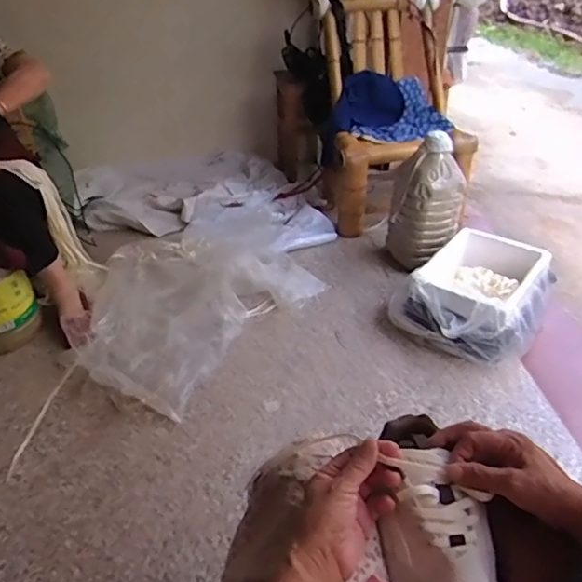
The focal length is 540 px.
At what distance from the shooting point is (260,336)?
1.432 m

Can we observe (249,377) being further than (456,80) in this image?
No

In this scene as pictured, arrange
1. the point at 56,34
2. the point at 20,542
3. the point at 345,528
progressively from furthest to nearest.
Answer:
the point at 56,34, the point at 20,542, the point at 345,528

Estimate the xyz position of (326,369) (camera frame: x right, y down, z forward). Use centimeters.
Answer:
(8.7, 19.3, 133.8)

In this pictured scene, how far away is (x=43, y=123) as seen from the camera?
178.0cm

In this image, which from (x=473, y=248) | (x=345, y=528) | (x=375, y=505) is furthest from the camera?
(x=473, y=248)

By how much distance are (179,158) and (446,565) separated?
2219mm

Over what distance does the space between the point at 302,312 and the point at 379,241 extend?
52.7cm

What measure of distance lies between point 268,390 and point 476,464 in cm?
78.8

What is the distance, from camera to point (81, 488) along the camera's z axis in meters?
1.044

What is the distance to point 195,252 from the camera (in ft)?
5.613

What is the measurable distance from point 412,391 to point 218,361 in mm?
471

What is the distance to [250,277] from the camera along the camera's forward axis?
1.521 m

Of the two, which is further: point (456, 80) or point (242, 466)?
point (456, 80)

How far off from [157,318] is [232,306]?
0.665ft

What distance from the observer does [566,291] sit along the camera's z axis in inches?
66.27

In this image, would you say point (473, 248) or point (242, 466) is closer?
point (242, 466)

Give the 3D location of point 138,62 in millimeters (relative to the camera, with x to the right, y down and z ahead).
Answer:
(-642, -959, 2274)

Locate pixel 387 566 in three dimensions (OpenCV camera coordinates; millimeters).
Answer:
(92, 261, 513)

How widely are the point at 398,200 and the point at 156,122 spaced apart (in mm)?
1236

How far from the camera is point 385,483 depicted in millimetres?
520

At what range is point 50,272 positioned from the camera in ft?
4.562

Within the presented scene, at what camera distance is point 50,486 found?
1047mm
